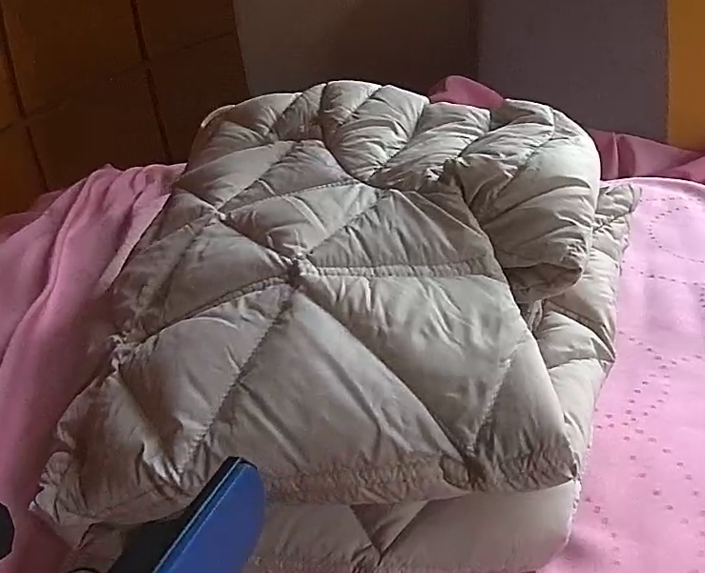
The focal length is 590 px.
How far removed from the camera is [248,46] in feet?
5.520

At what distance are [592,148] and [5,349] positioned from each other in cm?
54.1

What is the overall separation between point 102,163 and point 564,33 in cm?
104.8

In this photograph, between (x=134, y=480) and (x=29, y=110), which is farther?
(x=29, y=110)

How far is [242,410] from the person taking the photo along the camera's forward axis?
0.671 ft

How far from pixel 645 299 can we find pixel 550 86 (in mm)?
809

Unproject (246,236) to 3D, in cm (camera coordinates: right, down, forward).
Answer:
(-5.2, -2.4, 28.4)

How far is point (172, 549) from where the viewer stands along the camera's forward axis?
3.42 inches

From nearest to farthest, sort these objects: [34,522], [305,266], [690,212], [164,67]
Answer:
[305,266] → [34,522] → [690,212] → [164,67]

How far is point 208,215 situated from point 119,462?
14.9cm

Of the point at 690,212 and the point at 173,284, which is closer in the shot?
the point at 173,284

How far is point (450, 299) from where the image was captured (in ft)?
0.721

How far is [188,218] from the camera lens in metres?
0.331

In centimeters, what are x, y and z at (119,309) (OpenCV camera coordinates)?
(-12.9, 1.1, 30.5)

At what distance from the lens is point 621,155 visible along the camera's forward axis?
0.950 meters

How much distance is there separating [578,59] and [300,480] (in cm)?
104.6

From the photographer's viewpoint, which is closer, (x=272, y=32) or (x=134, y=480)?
(x=134, y=480)

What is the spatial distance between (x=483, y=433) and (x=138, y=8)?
1479mm

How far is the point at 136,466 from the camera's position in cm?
21.0

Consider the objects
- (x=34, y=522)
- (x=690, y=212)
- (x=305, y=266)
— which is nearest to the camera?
(x=305, y=266)

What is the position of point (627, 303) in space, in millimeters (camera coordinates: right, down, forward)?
(182, 11, 361)

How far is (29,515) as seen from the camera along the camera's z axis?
30.9cm

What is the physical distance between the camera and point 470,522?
8.23 inches
